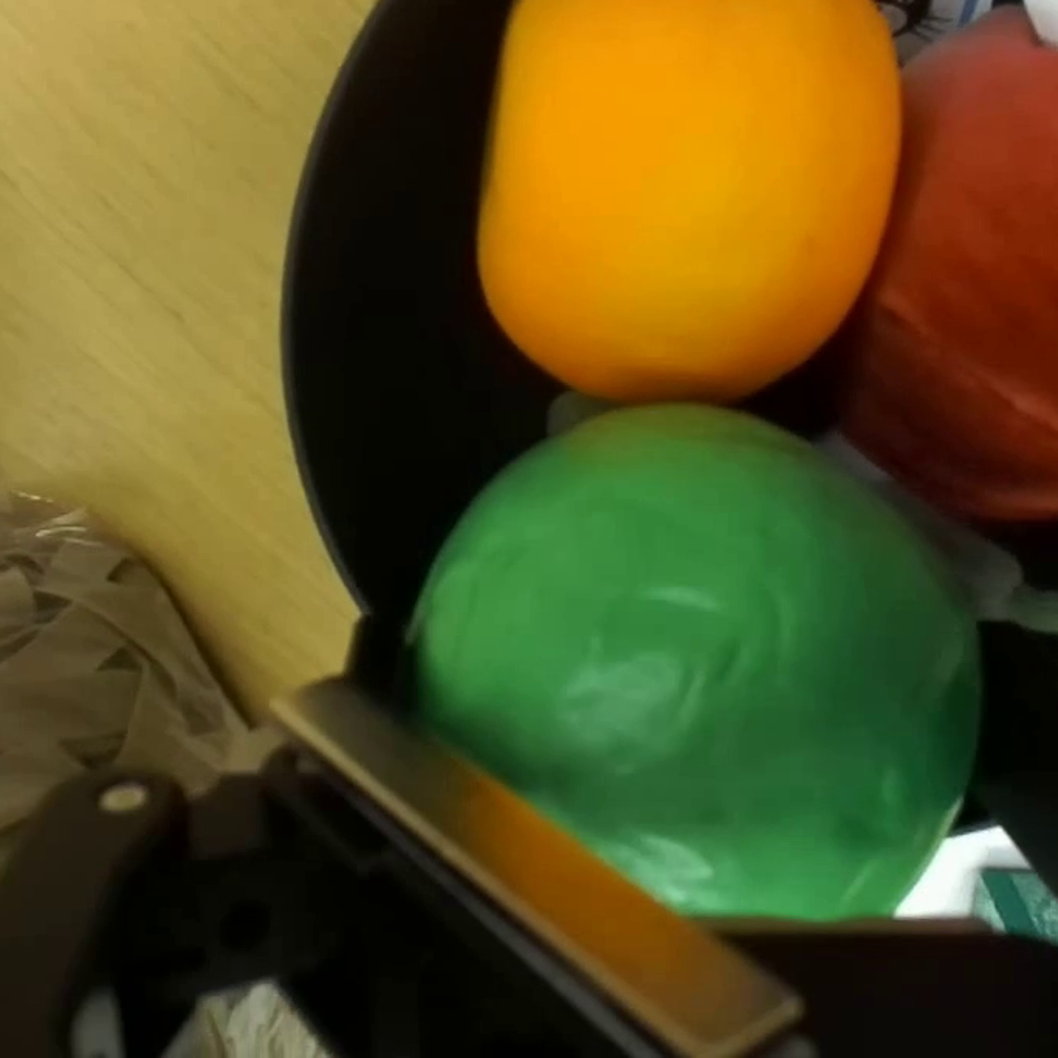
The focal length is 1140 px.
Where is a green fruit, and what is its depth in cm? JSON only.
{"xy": [697, 634], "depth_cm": 12.4}
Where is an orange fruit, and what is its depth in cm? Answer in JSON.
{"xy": [697, 87], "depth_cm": 14.3}
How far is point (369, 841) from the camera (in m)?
0.10
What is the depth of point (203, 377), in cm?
24.6
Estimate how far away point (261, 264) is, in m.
0.23
